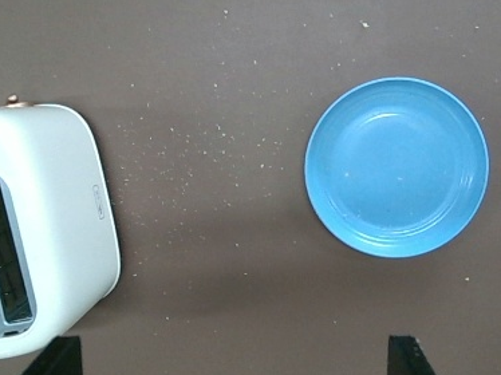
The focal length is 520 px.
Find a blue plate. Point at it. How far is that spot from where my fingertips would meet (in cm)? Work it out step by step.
Where the fingertips would meet: pixel (237, 346), depth ~ 16.4 cm
Blue plate: pixel (397, 152), depth ~ 57.8 cm
Forward = object depth - fingertip depth = 57.8 - 16.4 = 41.4 cm
Right of the fingertips ~ 15.2 cm
Down from the fingertips ~ -6.0 cm
Total distance = sqrt(forward**2 + right**2 + down**2) = sqrt(41.4**2 + 15.2**2 + (-6.0)**2) = 44.5 cm
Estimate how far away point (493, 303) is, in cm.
59.8
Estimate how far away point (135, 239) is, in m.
0.607
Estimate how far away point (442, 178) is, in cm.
57.6
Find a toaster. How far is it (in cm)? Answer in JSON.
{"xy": [2, 188], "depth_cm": 43.9}
